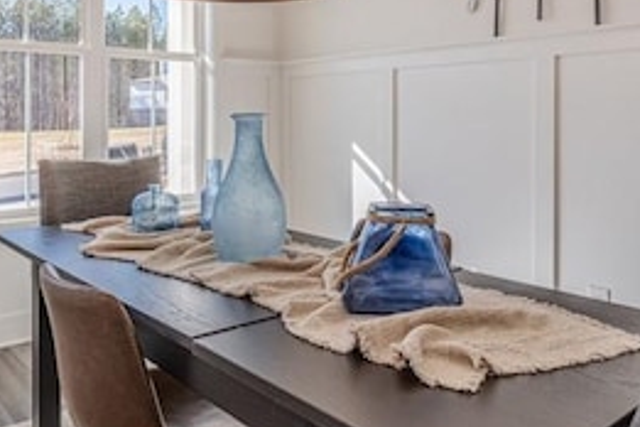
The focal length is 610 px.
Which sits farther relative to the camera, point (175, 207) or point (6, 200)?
point (6, 200)

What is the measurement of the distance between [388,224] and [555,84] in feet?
5.77

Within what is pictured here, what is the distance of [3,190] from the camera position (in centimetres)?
318

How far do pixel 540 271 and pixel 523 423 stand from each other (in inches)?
81.9

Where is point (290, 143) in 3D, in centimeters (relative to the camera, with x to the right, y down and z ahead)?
(-21, -50, 415)

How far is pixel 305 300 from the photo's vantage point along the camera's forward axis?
1364mm

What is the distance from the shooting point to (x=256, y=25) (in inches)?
158

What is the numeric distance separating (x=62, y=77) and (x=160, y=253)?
2.00 meters

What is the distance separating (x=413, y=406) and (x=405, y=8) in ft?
8.97

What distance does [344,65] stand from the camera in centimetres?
365

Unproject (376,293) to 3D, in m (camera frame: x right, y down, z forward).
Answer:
(0.11, 0.15, 1.31)

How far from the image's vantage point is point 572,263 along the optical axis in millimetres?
2780

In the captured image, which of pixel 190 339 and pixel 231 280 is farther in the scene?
pixel 231 280

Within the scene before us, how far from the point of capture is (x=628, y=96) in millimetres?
2487

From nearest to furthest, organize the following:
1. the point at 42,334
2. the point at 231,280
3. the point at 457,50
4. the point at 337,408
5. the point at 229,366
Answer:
the point at 337,408, the point at 229,366, the point at 231,280, the point at 42,334, the point at 457,50

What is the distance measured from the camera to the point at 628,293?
262cm

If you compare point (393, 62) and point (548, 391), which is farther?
point (393, 62)

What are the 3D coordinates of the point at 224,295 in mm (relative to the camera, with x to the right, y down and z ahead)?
(-230, 179, 1484)

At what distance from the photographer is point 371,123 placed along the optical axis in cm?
354

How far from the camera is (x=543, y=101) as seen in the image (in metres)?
2.73

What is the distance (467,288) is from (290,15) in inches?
116

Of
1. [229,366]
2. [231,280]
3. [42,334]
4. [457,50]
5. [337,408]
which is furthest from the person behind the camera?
[457,50]

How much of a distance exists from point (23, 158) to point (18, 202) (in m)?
0.23
